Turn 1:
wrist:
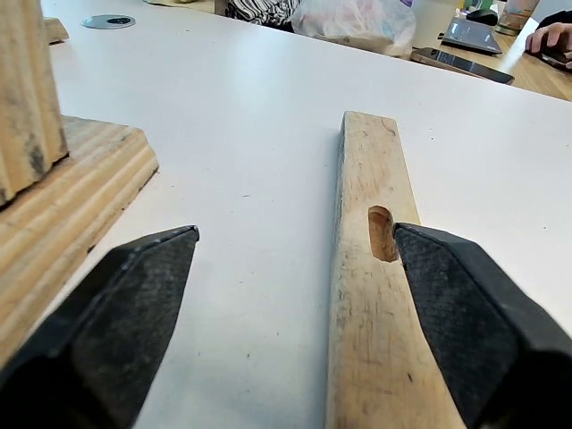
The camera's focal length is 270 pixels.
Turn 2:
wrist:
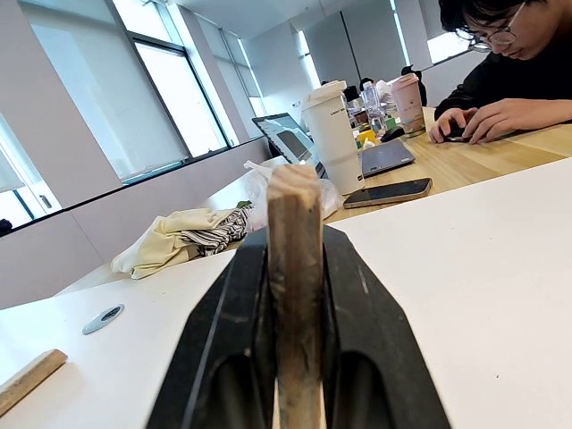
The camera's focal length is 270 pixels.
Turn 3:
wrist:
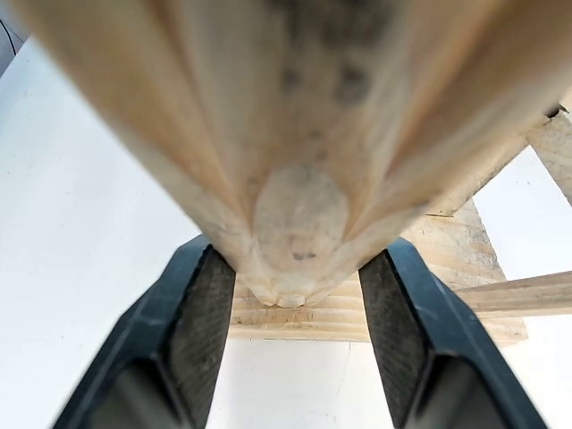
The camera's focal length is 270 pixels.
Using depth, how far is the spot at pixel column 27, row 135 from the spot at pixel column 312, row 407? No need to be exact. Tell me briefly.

~323 mm

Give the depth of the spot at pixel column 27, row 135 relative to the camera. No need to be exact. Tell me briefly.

Close to 242 mm.

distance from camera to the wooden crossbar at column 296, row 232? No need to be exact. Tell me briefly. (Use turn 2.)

Roughly 65 mm.

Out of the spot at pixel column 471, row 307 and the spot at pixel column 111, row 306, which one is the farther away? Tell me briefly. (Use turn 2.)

That's the spot at pixel column 111, row 306.

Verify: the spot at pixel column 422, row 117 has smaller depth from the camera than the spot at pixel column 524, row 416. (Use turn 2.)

no

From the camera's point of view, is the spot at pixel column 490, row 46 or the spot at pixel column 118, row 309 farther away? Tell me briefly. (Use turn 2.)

The spot at pixel column 490, row 46 is further.

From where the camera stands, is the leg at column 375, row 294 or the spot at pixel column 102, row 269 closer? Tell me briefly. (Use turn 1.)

Pretty sure it's the spot at pixel column 102, row 269.

